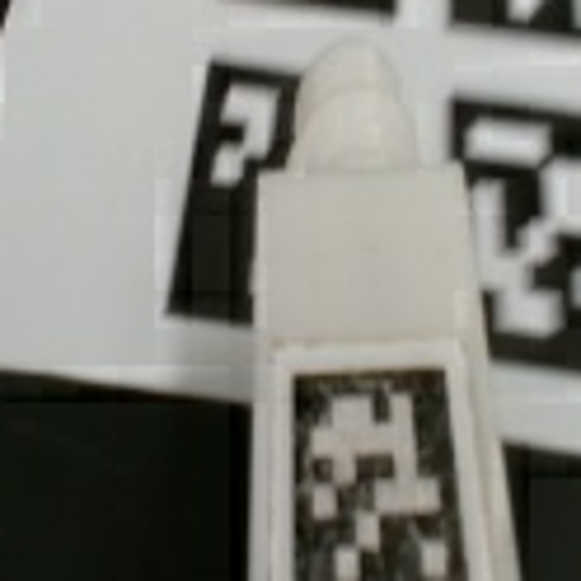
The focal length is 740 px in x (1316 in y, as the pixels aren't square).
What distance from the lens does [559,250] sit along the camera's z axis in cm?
16.5

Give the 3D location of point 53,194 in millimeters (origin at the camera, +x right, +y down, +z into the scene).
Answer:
(-53, -12, 174)

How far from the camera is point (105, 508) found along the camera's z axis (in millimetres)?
143

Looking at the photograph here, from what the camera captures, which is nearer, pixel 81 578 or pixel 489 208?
pixel 81 578

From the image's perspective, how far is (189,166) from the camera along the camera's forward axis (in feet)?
0.579

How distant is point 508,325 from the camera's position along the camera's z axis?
15.8 cm

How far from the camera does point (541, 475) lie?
0.144m

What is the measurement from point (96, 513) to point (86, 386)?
17 mm

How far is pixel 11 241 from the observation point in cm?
16.8

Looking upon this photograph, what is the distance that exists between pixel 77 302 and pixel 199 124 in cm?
3.9

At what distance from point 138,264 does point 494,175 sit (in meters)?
0.083

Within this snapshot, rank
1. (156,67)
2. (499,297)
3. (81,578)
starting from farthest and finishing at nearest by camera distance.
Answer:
(156,67) > (499,297) > (81,578)

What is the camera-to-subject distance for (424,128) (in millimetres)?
181

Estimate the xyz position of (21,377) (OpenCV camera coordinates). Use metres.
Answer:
(-0.054, 0.010, 0.155)

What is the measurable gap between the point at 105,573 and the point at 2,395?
33 mm

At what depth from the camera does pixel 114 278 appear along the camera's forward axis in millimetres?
164

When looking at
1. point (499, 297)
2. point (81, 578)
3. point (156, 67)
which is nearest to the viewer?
point (81, 578)

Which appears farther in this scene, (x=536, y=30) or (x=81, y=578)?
(x=536, y=30)

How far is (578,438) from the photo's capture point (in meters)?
0.147

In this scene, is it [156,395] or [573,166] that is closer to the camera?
[156,395]

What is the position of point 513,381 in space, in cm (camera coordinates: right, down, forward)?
(4.7, 1.1, 15.2)

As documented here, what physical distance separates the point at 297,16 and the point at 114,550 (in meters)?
0.095

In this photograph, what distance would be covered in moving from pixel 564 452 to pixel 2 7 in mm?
152
